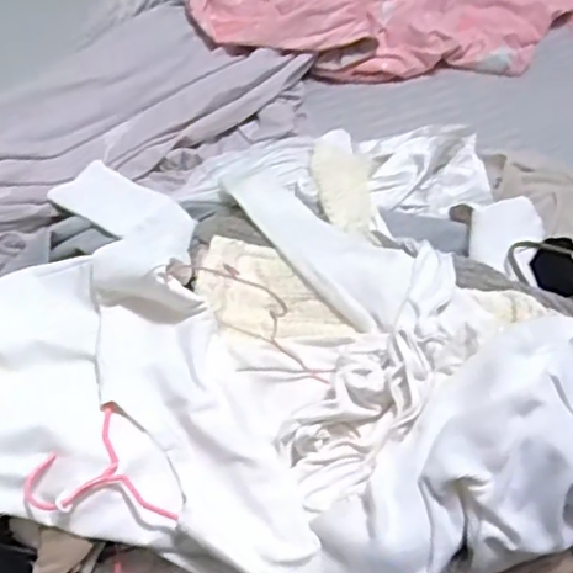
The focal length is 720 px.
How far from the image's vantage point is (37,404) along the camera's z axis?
82.1 centimetres

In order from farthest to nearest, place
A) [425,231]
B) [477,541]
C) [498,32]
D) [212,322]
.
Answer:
[498,32] → [425,231] → [212,322] → [477,541]

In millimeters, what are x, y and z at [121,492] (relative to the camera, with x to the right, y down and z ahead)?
(-184, 229, 786)

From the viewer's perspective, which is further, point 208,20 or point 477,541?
point 208,20

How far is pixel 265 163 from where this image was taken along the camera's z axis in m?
1.12

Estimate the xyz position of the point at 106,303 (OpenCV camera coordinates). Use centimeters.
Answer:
(-24.0, 2.3, 95.4)

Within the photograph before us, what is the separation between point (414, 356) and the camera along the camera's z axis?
2.694 feet

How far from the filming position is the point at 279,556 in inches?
28.89

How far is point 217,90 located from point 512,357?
0.66 metres

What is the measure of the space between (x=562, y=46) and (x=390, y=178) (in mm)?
429

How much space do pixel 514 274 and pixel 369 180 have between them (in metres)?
0.31

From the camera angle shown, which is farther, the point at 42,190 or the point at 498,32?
the point at 498,32

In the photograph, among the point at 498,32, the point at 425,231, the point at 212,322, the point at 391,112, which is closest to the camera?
the point at 212,322

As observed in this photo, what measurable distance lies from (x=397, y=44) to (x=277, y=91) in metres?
0.23

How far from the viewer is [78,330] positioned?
911 millimetres

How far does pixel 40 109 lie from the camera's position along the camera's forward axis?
1074mm

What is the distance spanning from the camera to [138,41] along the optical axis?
4.070ft

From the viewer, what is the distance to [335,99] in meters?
1.20

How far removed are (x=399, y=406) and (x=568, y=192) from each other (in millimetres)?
480

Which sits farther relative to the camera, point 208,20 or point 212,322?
point 208,20

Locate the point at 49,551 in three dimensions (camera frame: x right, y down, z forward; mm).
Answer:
(-266, 297, 785)

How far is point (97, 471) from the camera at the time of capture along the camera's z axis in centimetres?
78.9

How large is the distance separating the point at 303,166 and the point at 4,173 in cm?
43.5
